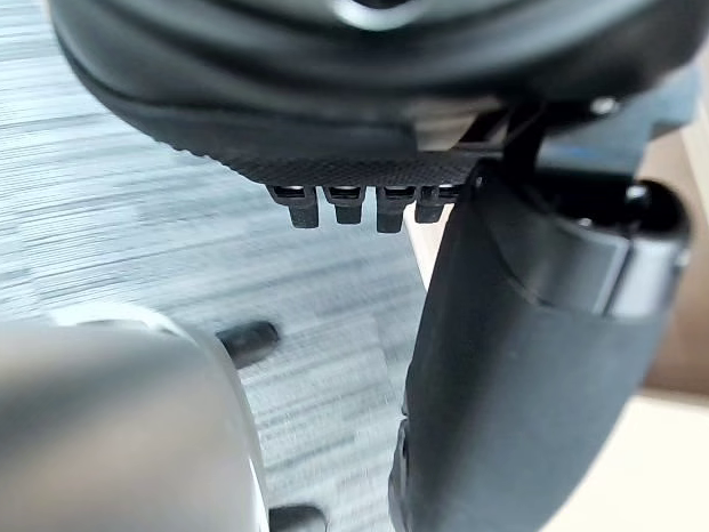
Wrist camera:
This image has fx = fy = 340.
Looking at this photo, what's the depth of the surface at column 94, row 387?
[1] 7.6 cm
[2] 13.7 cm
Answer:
2
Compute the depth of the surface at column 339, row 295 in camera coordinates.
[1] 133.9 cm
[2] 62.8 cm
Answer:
2
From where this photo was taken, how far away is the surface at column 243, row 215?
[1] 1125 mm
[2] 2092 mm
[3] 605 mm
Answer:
3
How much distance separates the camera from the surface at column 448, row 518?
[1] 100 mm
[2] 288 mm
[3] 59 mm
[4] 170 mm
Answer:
3
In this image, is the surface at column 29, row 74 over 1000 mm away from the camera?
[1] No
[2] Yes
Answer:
1
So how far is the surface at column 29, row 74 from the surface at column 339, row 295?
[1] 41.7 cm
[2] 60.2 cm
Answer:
2
